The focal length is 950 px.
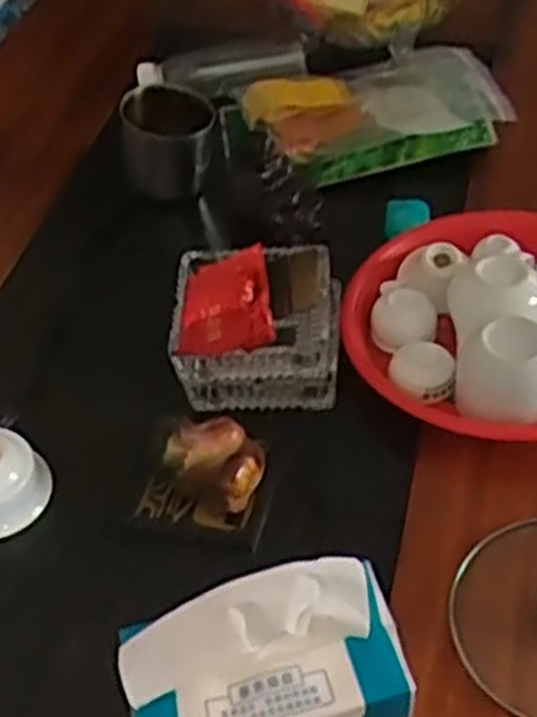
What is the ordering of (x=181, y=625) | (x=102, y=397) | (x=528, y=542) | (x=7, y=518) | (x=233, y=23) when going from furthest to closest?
(x=233, y=23)
(x=102, y=397)
(x=7, y=518)
(x=528, y=542)
(x=181, y=625)

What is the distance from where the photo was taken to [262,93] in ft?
3.271

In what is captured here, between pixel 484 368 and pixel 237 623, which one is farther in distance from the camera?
pixel 484 368

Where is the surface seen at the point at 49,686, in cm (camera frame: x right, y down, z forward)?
(-13.8, 20.7, 59.2)

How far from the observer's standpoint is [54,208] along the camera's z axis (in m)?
0.892

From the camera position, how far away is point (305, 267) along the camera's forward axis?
0.747 meters

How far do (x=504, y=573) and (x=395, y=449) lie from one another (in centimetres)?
13.1

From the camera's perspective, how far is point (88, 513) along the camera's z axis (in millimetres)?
679

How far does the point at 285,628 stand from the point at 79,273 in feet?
1.491

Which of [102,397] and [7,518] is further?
[102,397]

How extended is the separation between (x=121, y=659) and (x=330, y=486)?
226 mm

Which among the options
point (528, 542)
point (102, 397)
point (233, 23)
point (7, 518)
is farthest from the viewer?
point (233, 23)

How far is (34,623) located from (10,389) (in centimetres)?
22.5

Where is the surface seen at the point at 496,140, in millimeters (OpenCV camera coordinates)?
(215, -204, 896)

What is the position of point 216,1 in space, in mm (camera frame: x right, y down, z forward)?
(-64, -445, 1225)

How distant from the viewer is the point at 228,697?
20.27 inches

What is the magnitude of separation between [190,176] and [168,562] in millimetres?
417

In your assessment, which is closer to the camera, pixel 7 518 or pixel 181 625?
pixel 181 625

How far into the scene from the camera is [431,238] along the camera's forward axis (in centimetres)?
78.7

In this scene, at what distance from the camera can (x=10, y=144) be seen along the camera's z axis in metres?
1.014

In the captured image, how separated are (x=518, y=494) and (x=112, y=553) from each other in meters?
0.286

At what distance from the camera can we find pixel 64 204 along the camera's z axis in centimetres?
89.0

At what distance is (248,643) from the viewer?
1.700 ft
